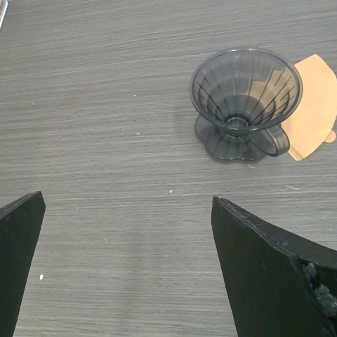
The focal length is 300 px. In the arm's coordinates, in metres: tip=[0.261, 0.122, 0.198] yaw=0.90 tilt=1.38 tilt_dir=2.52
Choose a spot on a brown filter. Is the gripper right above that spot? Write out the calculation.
Brown filter: at (313, 105)
Going straight down, the gripper lands at: (169, 271)
Gap right in the picture ≈ 0.183 m
Gap up in the picture ≈ 0.185 m
Picture right, in the arm's axes = (cos(yaw), sin(yaw)) = (cos(0.90), sin(0.90)) = (0.622, 0.783)
Picture up, in the arm's axes = (-sin(yaw), cos(yaw)) = (-0.783, 0.622)
Move = gap right × picture right + gap up × picture up = 0.183 × (0.622, 0.783) + 0.185 × (-0.783, 0.622) = (-0.031, 0.258) m
New position = tip + move = (0.261, 0.122) + (-0.031, 0.258) = (0.230, 0.380) m
Distance to move = √((-0.031)² + 0.258²) = 0.260 m
Lined up (within 0.02 m)? 0.260 ≥ 0.02, so no
